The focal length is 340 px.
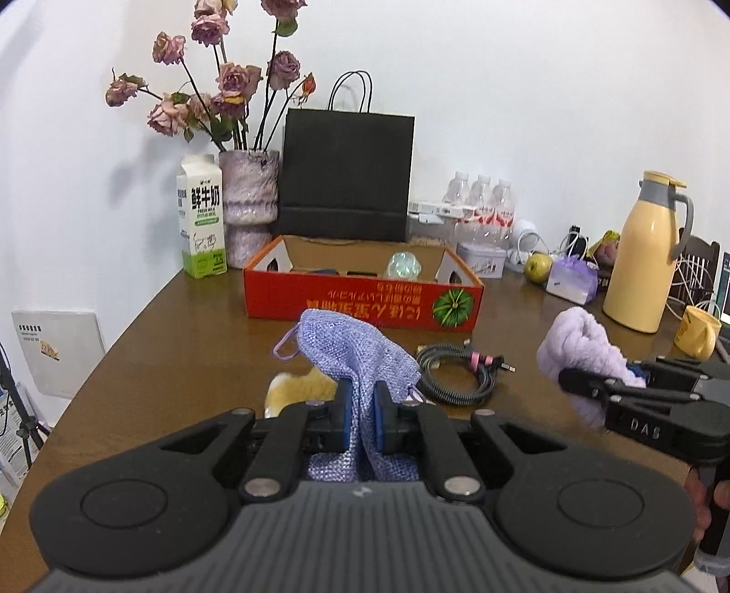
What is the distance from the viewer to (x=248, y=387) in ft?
1.08

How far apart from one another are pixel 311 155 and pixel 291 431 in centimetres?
62.5

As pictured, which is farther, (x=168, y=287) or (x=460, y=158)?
(x=460, y=158)

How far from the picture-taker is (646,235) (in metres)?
0.47

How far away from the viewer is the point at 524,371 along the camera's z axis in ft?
1.26

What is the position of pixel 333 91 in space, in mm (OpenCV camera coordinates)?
(-65, -463, 640)

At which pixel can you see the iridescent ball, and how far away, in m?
[404,265], 0.587 m

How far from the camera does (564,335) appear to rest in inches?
8.73

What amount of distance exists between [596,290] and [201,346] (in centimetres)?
78.7

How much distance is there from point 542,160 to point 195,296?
0.90 metres

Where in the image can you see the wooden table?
(151, 329)

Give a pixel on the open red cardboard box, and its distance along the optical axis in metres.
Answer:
(365, 299), 0.453 metres

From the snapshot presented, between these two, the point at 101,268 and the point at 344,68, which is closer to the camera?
the point at 344,68

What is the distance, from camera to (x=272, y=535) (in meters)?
0.04

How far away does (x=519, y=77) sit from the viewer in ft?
2.24

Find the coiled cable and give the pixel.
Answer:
(459, 372)

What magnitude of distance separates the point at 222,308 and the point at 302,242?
22.6 cm

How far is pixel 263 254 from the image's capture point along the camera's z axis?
0.52 metres

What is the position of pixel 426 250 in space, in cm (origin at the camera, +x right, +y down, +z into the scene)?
(12.5, -10.5, 65.5)

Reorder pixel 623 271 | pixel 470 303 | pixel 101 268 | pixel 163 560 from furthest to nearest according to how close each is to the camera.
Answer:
1. pixel 101 268
2. pixel 623 271
3. pixel 470 303
4. pixel 163 560

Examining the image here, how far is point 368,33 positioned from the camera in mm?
606

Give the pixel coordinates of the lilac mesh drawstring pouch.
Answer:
[351,340]
